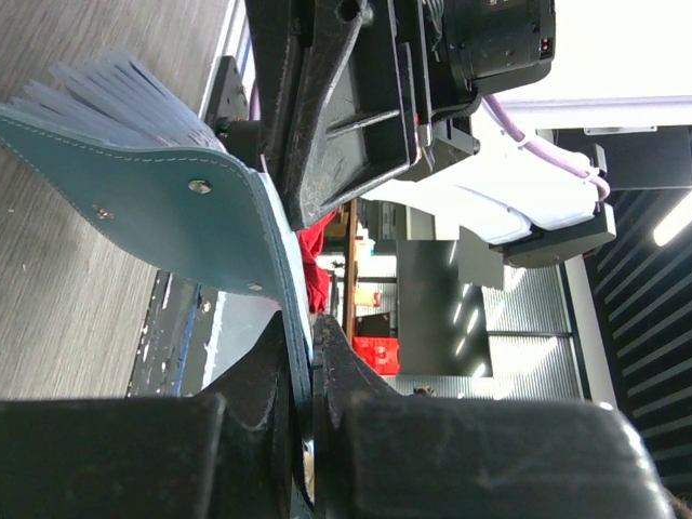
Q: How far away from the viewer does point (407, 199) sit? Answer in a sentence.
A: From the lens, point (407, 199) is about 41.8 cm away.
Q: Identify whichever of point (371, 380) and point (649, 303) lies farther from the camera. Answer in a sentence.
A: Of point (371, 380) and point (649, 303), the one farther from the camera is point (649, 303).
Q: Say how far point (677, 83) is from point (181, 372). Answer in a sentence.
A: A string stretched from point (677, 83) to point (181, 372) would measure 80.2 cm.
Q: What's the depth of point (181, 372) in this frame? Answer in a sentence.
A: The range from the camera to point (181, 372) is 33.2 cm.
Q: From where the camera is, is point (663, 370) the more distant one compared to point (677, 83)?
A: yep
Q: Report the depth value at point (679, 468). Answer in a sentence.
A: The estimated depth of point (679, 468) from the camera is 309.4 cm.
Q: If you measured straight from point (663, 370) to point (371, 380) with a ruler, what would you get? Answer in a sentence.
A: The distance of point (663, 370) from point (371, 380) is about 392.1 cm.
